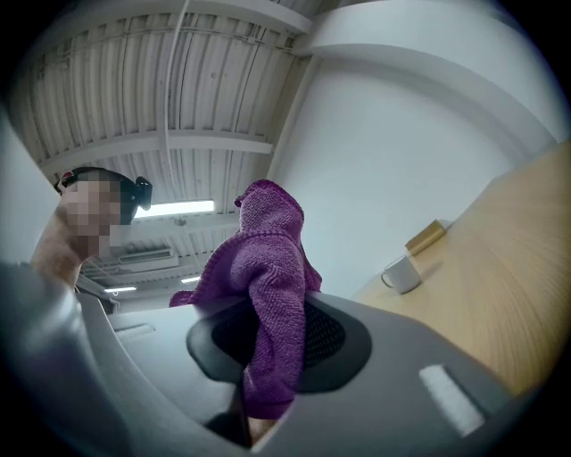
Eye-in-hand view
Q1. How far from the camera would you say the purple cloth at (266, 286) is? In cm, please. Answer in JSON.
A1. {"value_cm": 7.4}

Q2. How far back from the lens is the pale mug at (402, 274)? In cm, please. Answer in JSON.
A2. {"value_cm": 28.8}

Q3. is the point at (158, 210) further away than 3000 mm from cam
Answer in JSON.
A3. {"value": false}

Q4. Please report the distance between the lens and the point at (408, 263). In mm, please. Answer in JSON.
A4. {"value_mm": 284}

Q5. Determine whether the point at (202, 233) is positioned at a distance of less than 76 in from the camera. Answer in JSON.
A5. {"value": false}

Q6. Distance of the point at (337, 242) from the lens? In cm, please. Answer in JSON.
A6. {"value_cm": 113.0}

